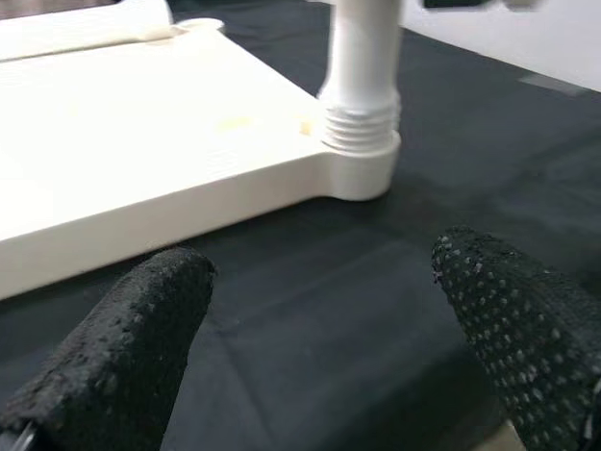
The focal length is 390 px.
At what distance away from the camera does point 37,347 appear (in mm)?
196

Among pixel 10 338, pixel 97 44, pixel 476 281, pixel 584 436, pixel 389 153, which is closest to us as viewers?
pixel 584 436

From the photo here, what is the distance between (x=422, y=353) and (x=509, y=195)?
0.492ft

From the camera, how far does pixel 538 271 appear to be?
0.075 meters

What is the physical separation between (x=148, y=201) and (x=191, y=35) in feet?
0.988

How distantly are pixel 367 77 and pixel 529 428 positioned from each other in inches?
7.76

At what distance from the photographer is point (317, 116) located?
0.257 meters

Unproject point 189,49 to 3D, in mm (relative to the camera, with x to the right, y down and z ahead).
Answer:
(-123, -195, 433)

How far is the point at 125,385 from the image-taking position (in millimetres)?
61

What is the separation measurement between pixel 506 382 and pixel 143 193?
0.194 meters

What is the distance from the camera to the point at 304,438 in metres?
0.165

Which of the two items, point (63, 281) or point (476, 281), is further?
point (63, 281)

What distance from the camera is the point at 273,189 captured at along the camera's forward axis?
0.829 ft

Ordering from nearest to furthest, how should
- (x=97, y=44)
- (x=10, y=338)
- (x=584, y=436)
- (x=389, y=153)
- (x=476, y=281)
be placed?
1. (x=584, y=436)
2. (x=476, y=281)
3. (x=10, y=338)
4. (x=389, y=153)
5. (x=97, y=44)

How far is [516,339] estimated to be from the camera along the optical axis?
72 millimetres

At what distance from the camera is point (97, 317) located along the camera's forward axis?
67mm

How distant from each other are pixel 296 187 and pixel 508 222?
5.58 inches

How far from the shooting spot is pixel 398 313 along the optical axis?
0.686 feet

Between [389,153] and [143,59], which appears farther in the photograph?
[143,59]

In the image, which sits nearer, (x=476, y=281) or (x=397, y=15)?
(x=476, y=281)

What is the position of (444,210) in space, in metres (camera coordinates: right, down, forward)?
(0.099, -0.011, 0.269)

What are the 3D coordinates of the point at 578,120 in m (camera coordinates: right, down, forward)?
(0.257, -0.097, 0.358)
